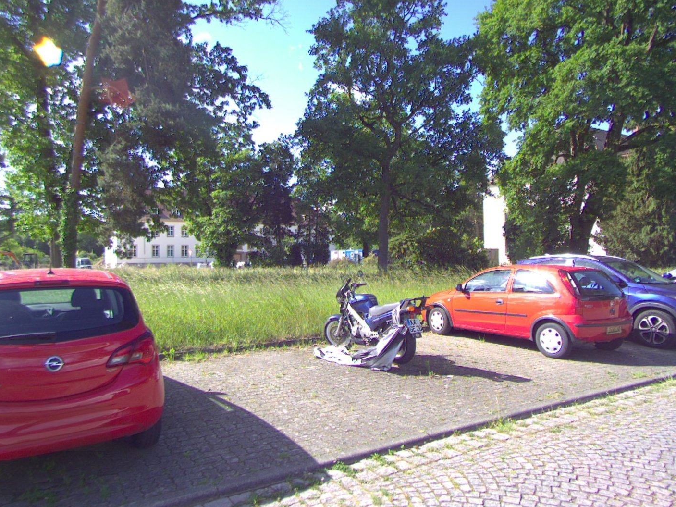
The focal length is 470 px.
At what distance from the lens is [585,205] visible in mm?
30435

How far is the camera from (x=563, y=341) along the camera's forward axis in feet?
25.2

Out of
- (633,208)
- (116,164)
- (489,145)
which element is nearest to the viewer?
(116,164)

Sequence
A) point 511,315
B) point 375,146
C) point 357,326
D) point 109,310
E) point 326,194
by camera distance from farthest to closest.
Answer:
point 326,194, point 375,146, point 511,315, point 357,326, point 109,310

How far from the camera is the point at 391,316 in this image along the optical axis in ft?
22.2

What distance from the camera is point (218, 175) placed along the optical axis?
165 feet

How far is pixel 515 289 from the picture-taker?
8547mm

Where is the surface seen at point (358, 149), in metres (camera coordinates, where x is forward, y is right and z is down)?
(23.89, 1.00, -5.03)

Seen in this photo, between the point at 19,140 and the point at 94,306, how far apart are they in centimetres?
2298

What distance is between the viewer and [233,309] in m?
8.92

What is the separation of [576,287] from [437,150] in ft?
60.4

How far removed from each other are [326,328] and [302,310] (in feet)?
4.02

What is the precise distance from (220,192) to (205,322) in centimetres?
4255

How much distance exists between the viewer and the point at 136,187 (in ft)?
72.2

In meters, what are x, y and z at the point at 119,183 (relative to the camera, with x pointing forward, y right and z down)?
(20.12, -9.63, -2.94)

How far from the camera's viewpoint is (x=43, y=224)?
24.8 meters

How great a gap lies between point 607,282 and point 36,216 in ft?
85.8

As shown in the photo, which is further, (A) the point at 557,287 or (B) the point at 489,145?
(B) the point at 489,145

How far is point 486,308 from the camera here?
28.8 ft

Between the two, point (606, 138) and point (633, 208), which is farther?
point (633, 208)

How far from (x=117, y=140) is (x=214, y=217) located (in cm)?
2932

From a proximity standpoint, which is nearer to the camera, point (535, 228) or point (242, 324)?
point (242, 324)

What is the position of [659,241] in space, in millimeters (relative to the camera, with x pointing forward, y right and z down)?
(46852, 30008, -1066)
